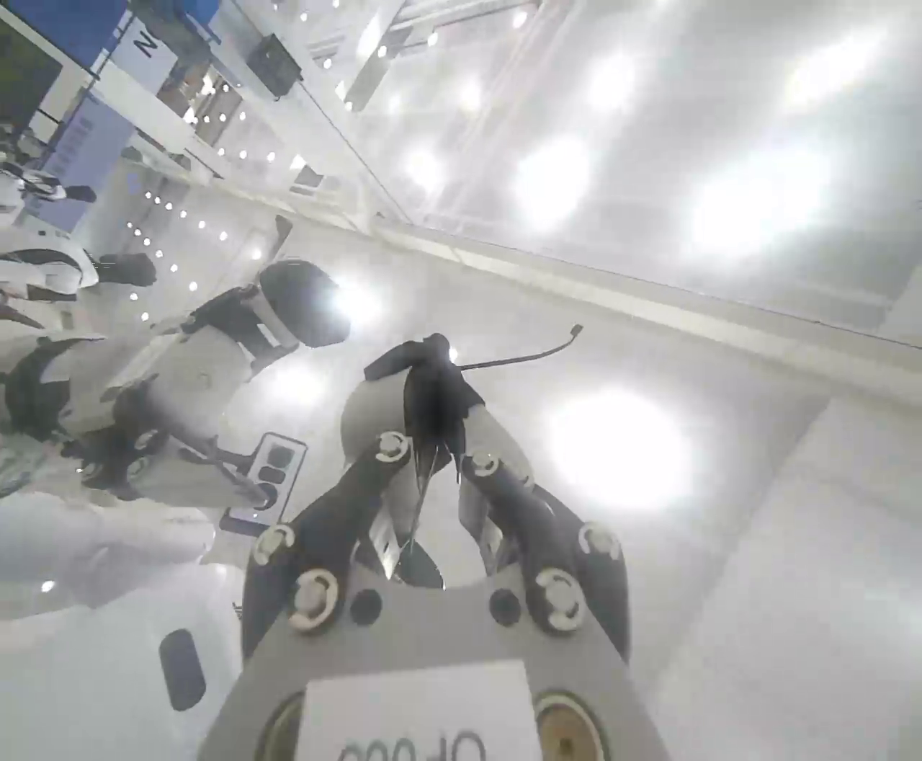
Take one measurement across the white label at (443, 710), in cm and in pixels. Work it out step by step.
True size ≈ 3.6 cm
Edge pixels: (303, 710), (533, 710)
Size in the image = 533 - 303 = 230 px
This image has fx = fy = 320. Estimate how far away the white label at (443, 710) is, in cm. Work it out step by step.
Distance = focal length × true size / size in the image = 320 × 3.6 / 230 = 5.0 cm
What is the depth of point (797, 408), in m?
1.594
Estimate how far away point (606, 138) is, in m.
2.779
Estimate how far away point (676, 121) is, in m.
2.575
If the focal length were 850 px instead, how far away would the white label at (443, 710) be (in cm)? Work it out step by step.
Distance = focal length × true size / size in the image = 850 × 3.6 / 230 = 13.3 cm
